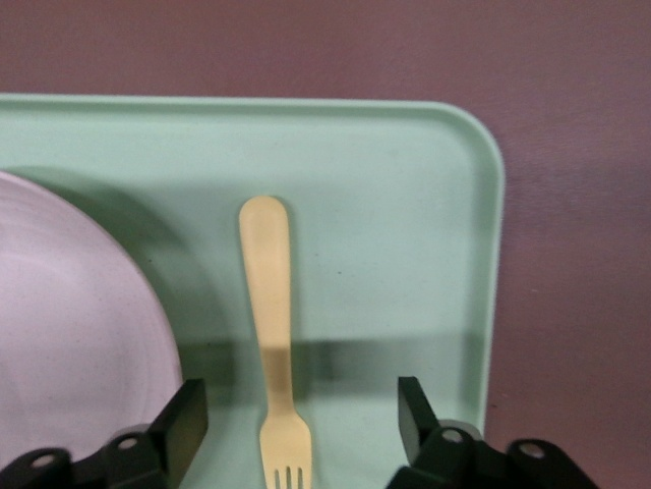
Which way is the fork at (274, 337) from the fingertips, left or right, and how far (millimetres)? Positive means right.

-15

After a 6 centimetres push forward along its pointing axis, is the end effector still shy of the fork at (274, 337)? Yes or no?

No

